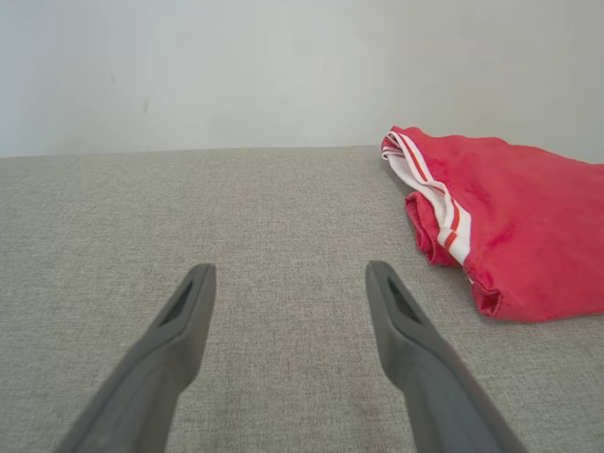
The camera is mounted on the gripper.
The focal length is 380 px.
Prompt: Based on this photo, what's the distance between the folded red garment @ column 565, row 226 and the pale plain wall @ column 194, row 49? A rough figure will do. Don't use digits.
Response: forty-three centimetres

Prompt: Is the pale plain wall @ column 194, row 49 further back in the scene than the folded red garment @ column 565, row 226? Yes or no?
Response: yes

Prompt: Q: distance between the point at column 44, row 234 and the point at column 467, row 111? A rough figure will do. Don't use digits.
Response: fifty centimetres

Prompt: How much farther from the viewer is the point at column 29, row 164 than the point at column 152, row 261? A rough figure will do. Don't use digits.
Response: twelve centimetres

